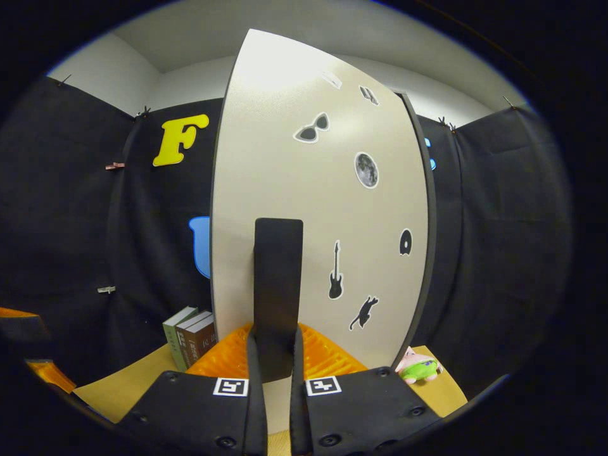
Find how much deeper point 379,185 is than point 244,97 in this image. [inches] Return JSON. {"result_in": 2.6}
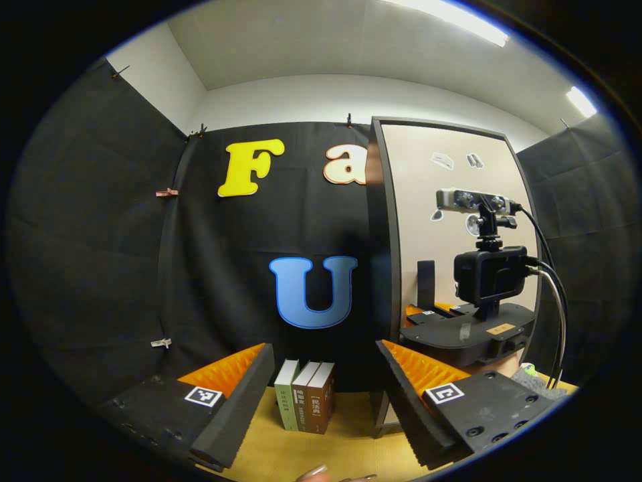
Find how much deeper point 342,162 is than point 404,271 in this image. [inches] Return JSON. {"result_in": 19.0}
